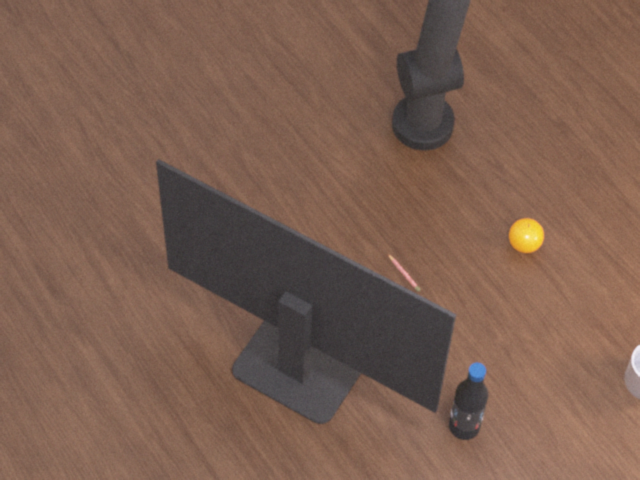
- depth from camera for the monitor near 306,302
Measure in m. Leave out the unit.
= 2.81
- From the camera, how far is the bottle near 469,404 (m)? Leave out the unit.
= 2.86
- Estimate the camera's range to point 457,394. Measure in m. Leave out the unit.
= 2.88
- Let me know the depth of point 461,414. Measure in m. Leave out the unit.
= 2.90
